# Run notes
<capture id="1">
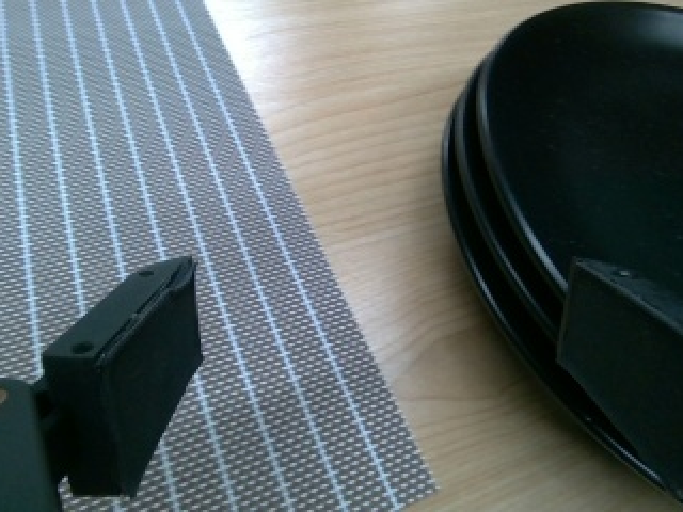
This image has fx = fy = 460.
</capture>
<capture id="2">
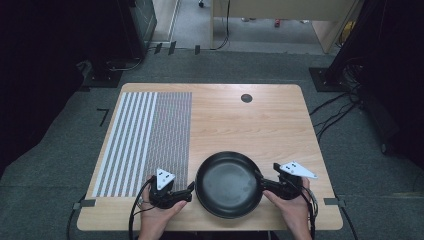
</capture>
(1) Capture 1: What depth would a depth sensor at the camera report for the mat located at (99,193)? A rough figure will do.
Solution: 6 inches
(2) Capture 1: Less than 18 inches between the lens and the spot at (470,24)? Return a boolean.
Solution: true
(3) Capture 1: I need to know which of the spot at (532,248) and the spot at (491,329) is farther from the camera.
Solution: the spot at (491,329)
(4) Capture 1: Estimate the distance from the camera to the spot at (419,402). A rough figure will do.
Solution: 5 inches
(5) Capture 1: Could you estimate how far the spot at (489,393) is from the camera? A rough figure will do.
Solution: 6 inches
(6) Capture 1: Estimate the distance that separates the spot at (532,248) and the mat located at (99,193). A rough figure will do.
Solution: 5 inches
